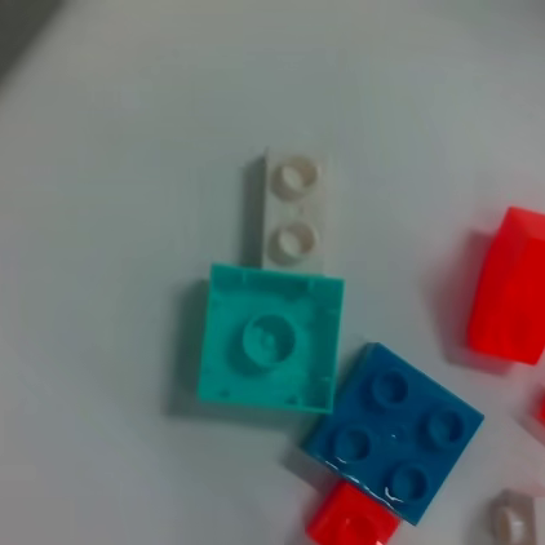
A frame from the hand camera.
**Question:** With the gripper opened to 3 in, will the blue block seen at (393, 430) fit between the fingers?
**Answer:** Yes

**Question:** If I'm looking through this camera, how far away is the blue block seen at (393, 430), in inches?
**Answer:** Approximately 7.3 in.

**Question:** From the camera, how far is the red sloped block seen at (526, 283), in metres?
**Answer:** Roughly 0.182 m.

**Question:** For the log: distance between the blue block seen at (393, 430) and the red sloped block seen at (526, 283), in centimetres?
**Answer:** 4.6 cm

